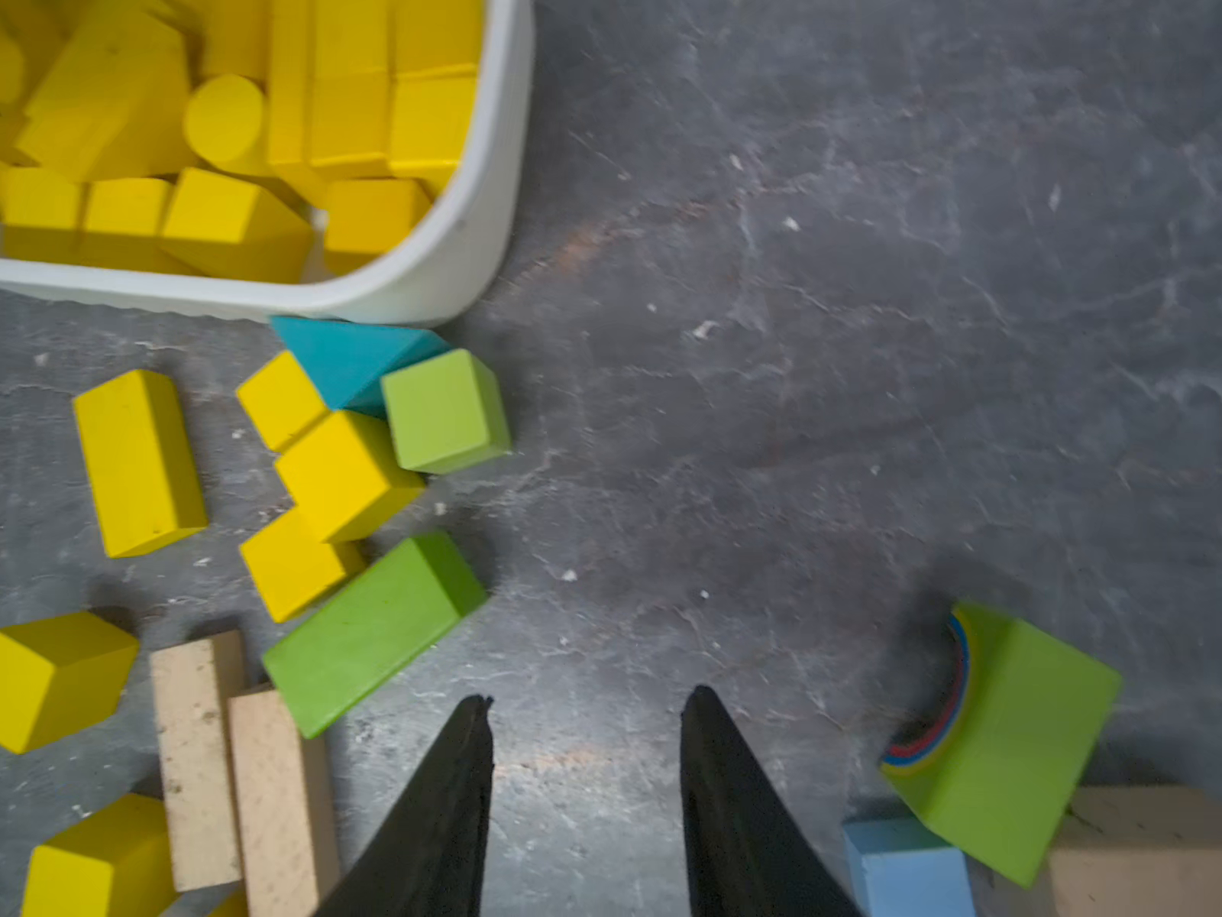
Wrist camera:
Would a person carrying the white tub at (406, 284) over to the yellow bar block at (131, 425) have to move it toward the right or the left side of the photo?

Left

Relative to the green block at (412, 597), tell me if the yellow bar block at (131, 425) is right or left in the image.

Left

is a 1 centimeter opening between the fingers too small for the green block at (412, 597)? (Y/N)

Y

